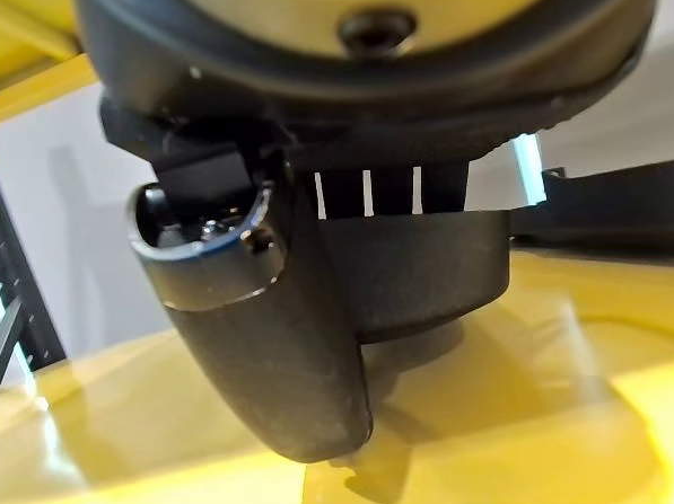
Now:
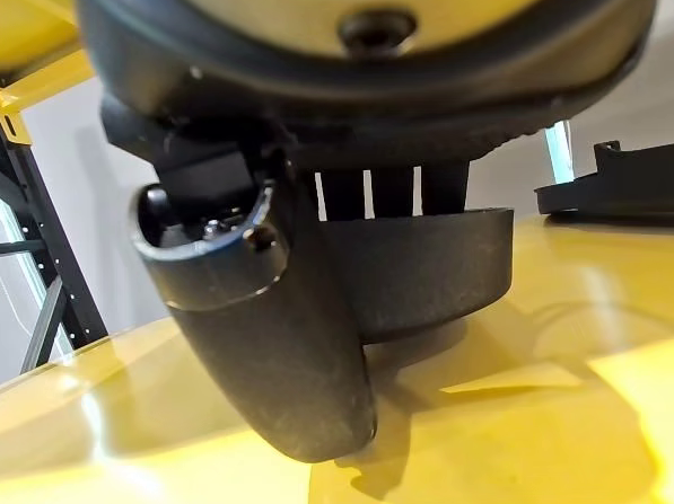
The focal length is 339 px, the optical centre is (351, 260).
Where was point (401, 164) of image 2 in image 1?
on the gripper
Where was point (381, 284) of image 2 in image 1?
moved
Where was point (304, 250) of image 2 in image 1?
on the gripper
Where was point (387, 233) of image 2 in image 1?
on the gripper
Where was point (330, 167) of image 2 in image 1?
on the gripper
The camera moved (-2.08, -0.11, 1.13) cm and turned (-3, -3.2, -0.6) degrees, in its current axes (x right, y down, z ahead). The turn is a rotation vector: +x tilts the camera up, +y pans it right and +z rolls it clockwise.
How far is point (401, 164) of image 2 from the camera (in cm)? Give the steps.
Same point in image 1: it moves with the camera, so can't triangulate
Depth ≈ 7.9 cm
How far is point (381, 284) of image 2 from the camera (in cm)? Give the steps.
Same point in image 1: it moved, so can't triangulate
Depth ≈ 8.3 cm
